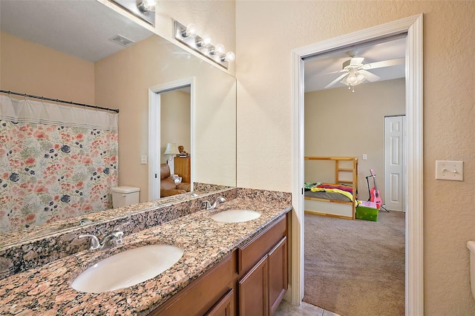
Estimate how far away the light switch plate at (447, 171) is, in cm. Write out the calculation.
Opposite edges: (435, 170), (463, 170)
True size ≈ 16.7 cm
Apparent size = 463 − 435 = 28 px
Focal length ≈ 210 px
Depth = focal length × true size ÷ apparent size = 210 × 16.7 ÷ 28 = 125.2 cm
